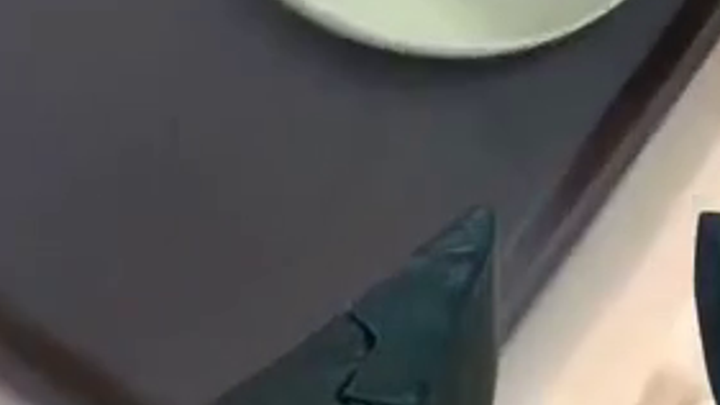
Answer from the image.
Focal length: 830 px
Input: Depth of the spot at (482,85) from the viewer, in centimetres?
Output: 38.5
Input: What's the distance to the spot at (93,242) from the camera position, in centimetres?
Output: 37.0
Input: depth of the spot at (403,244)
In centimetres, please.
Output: 38.2
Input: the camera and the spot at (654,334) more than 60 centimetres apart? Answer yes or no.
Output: no
